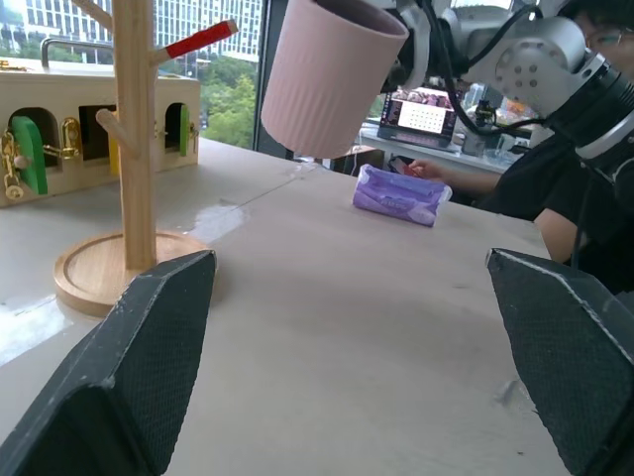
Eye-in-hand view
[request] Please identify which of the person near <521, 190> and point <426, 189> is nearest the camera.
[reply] point <426, 189>
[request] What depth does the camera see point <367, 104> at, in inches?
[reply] roughly 11.7 in
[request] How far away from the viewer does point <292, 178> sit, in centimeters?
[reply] roughly 67.8 cm
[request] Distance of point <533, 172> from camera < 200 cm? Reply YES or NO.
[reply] YES
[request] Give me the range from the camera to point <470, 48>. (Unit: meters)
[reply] roughly 0.322 m
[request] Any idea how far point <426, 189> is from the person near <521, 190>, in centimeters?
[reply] roughly 41.5 cm
